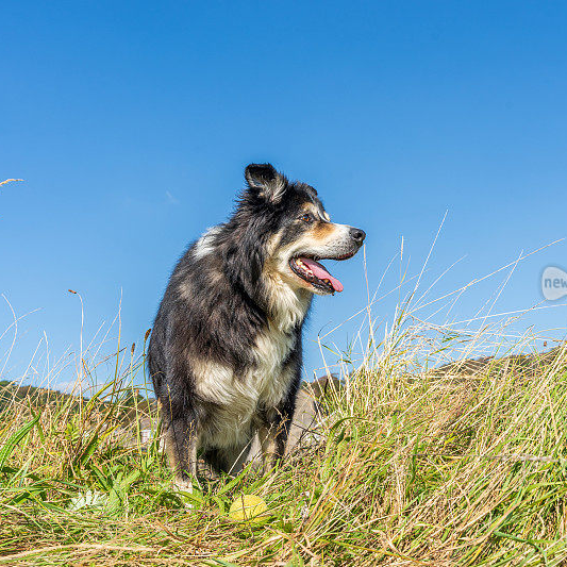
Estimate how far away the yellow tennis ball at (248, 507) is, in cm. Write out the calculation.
Endpoints: (229, 509), (268, 508)
Physical span: about 18.7 cm
Span in pixels = sqrt((268 - 229)^2 + (509 - 508)^2) = 39 px
Focal length: about 610 px
Distance from the camera = focal length * physical span / span in pixels = 610 * 18.7 / 39 = 292.5 cm
